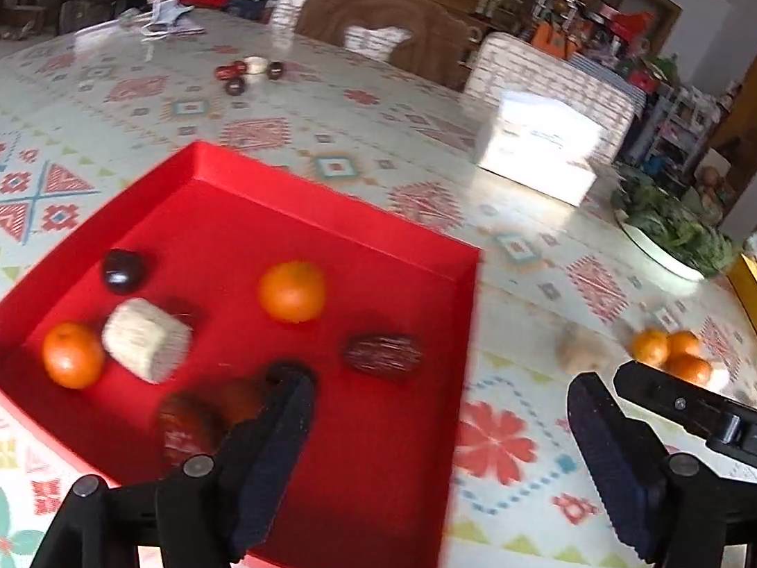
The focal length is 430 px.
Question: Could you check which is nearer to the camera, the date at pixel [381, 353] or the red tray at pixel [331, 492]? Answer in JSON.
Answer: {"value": "red tray"}

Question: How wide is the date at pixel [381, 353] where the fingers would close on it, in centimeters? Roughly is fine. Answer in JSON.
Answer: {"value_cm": 2}

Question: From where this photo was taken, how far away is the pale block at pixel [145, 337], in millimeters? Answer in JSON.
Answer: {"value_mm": 156}

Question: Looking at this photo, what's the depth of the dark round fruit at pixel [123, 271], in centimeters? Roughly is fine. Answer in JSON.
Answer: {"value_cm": 18}

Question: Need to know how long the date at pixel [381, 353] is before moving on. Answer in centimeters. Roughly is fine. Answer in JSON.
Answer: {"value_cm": 4}

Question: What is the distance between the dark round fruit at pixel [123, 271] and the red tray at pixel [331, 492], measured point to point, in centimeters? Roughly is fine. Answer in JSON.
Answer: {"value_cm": 16}

